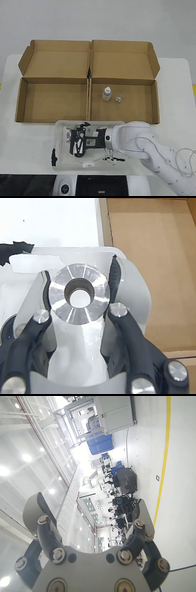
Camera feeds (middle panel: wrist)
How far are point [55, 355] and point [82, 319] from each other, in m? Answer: 0.18 m or so.
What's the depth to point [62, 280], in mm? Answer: About 110 mm from the camera.
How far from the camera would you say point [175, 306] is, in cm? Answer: Around 31 cm.
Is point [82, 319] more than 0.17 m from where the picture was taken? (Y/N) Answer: N
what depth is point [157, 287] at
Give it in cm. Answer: I'd say 31 cm.
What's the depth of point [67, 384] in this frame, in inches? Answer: Estimated at 10 in.
